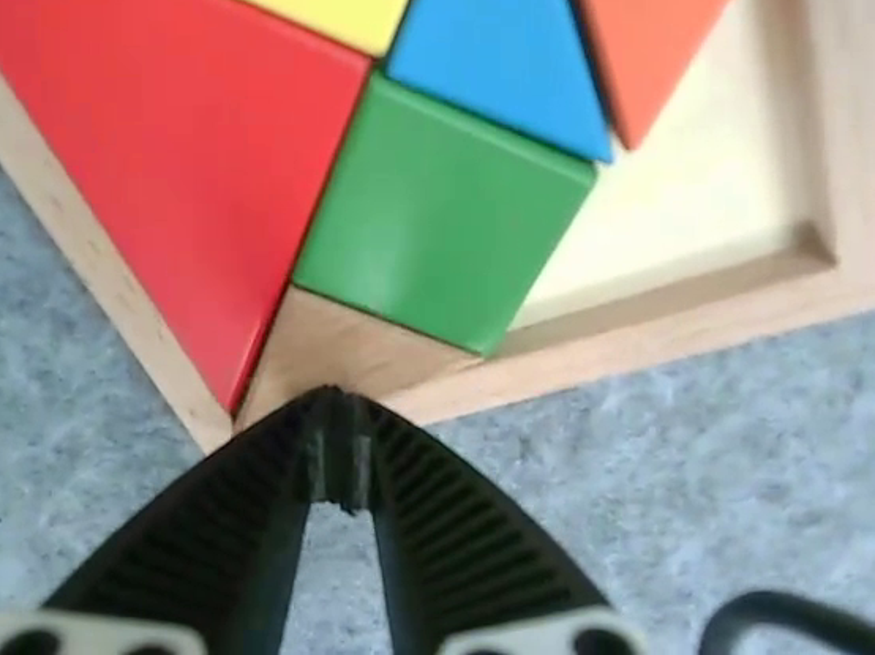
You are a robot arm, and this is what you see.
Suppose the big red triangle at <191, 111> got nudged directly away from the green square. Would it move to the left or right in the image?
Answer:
left
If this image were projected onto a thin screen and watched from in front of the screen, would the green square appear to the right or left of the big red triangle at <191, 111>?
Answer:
right
